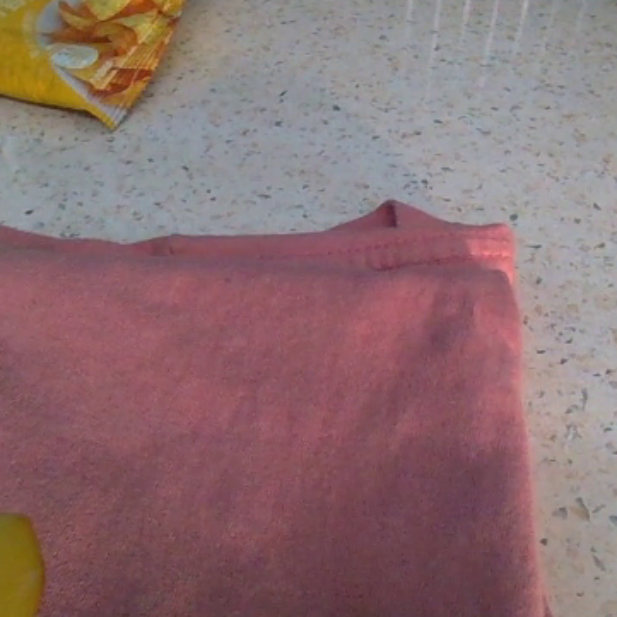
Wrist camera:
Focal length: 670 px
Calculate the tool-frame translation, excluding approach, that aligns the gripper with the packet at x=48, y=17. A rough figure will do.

left 0.14 m, then up 0.06 m

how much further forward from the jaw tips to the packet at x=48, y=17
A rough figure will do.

0.25 m

